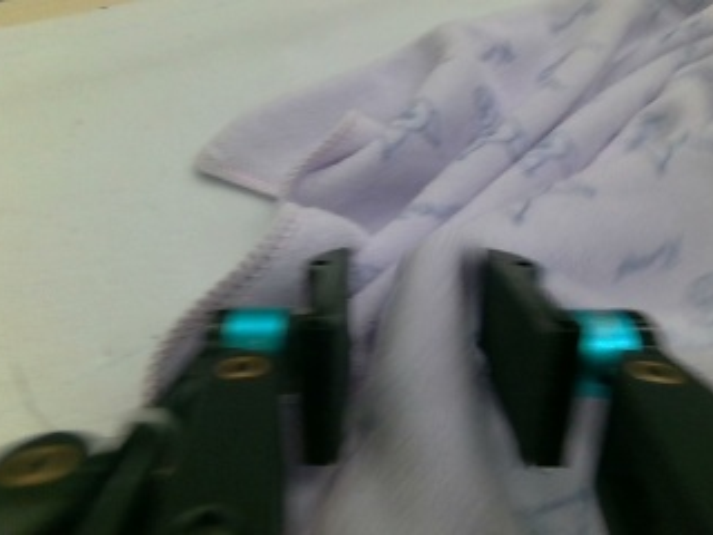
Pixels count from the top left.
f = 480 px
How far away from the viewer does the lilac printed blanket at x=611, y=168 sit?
About 168 mm.
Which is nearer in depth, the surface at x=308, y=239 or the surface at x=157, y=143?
The surface at x=308, y=239.
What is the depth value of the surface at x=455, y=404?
About 92 mm.
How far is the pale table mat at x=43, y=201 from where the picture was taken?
About 175 mm.
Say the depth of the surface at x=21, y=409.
About 131 mm.
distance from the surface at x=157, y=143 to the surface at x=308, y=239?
About 111 mm.
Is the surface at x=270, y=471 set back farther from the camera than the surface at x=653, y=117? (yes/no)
No.
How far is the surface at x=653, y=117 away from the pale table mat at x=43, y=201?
About 233 mm.
